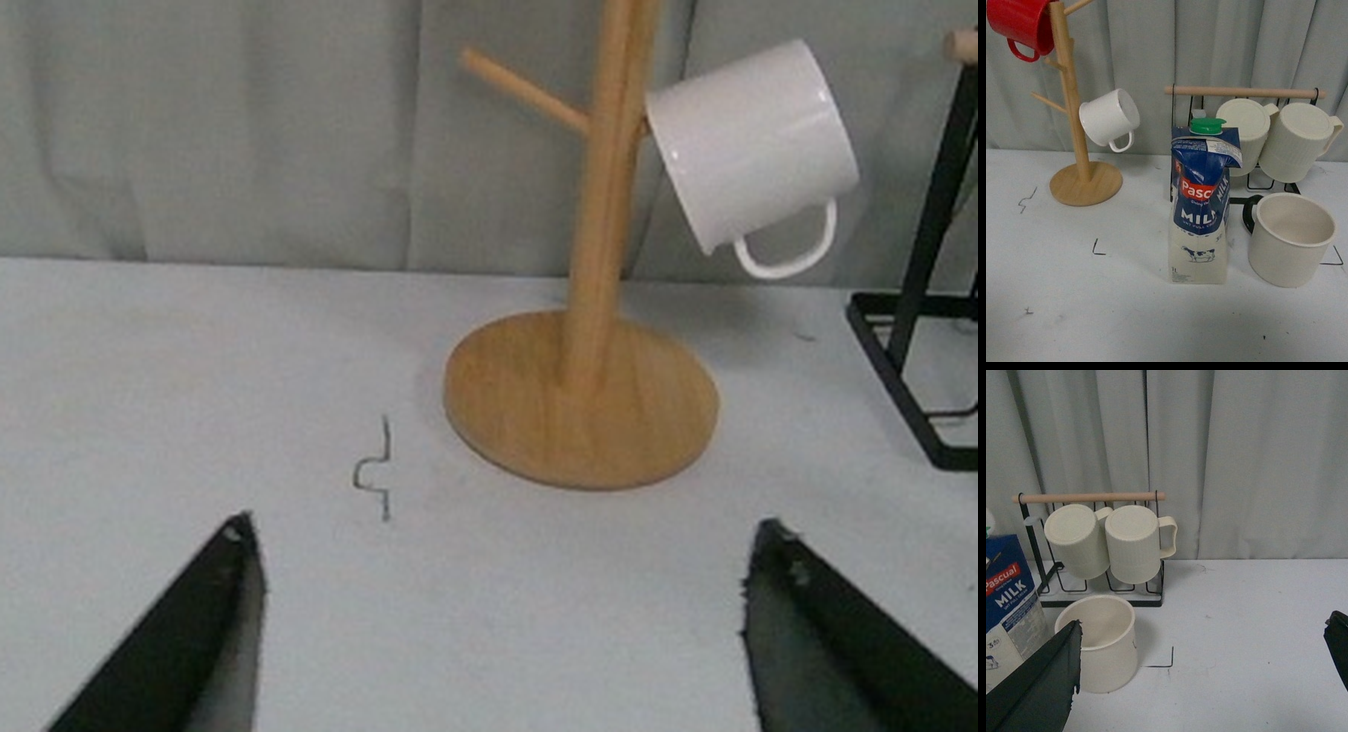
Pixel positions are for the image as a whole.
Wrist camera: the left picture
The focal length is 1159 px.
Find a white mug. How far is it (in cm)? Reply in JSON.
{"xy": [753, 154], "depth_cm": 43.8}
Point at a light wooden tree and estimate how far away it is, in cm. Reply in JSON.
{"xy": [593, 194], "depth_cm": 47.3}
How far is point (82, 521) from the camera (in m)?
0.470
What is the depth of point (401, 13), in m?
0.539
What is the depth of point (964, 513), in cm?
48.3
